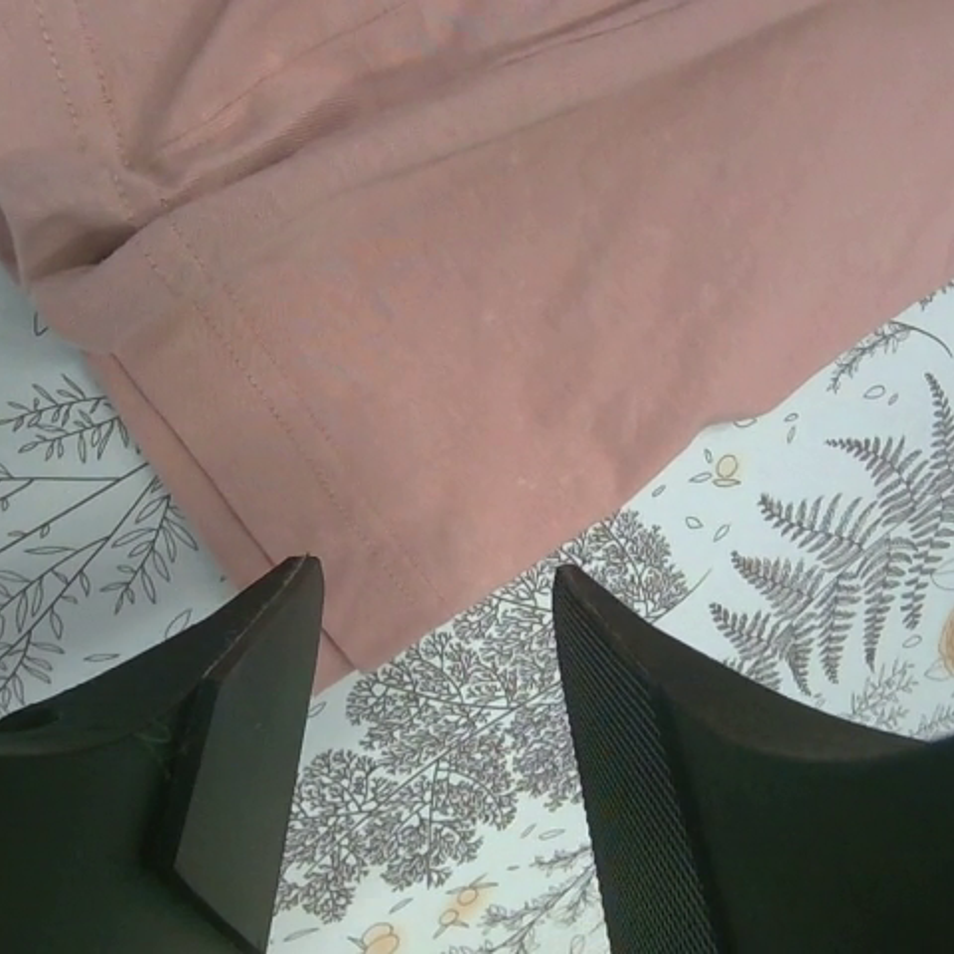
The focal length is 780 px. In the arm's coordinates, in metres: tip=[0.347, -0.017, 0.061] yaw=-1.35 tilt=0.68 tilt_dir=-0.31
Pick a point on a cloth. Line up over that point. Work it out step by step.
Cloth: at (388, 263)
Spot straight below the gripper: (360, 504)
Error right in the picture ≈ 0.009 m
Error up in the picture ≈ 0.056 m
Picture right, in the arm's axes = (cos(yaw), sin(yaw)) = (cos(-1.35), sin(-1.35)) = (0.219, -0.976)
Picture up, in the arm's axes = (-sin(yaw), cos(yaw)) = (0.976, 0.219)
Move = error right × picture right + error up × picture up = 0.009 × (0.219, -0.976) + 0.056 × (0.976, 0.219) = (0.057, 0.003) m
New position = tip + move = (0.347, -0.017) + (0.057, 0.003) = (0.404, -0.014) m
Distance to move = √(0.057² + 0.003²) = 0.057 m
Lined up before moving (within 0.02 m)? 0.057 ≥ 0.02, so no
